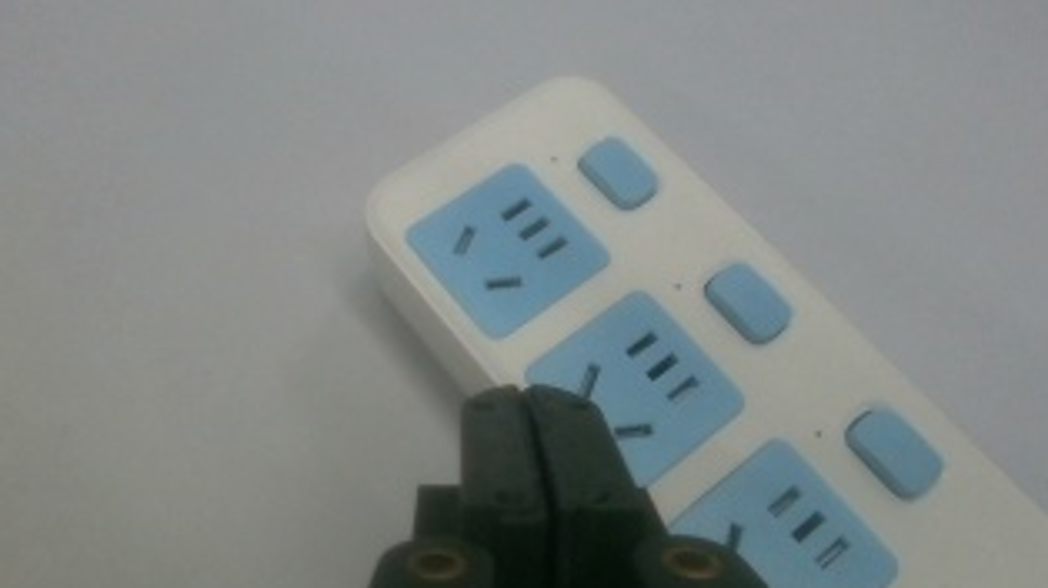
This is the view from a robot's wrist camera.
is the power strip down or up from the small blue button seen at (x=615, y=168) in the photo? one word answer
down

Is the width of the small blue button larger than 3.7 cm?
No

